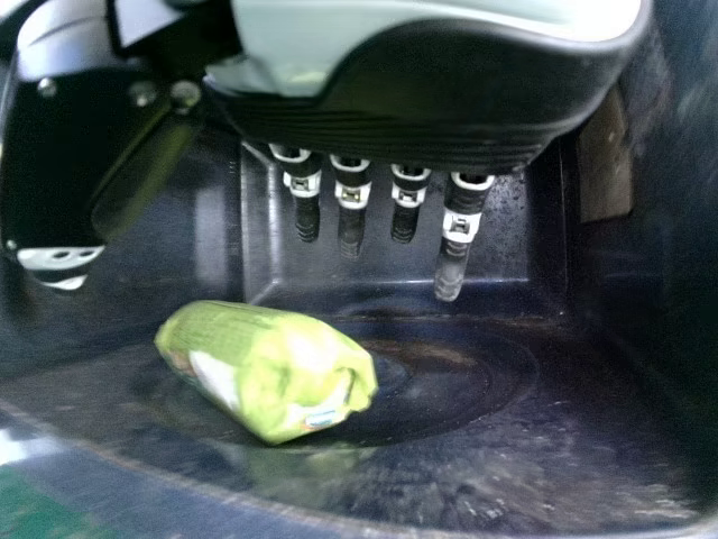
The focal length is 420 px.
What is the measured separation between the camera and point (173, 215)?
318 mm

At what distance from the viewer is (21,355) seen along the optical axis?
0.568 ft

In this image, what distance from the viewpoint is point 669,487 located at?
87 mm

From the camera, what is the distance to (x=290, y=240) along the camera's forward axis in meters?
0.43

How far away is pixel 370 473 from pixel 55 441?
126mm

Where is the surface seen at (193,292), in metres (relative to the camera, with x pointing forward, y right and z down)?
(0.332, -0.167, 0.025)

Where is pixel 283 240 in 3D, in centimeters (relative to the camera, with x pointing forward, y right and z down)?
(42.9, -11.2, -2.4)

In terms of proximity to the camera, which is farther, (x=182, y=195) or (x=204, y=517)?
(x=182, y=195)

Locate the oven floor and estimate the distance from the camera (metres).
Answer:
(583, 450), 0.116 metres

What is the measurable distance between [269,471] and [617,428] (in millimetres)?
116

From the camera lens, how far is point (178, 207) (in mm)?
325

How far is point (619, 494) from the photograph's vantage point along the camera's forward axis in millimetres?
89

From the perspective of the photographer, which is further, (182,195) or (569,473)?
(182,195)

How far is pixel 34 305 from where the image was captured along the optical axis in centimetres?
18.9

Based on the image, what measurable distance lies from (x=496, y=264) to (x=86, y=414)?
0.33 m

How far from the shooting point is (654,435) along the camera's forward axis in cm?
11.5

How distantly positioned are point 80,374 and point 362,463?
0.18m

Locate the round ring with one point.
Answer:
[482,393]

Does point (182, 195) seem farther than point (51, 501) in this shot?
Yes
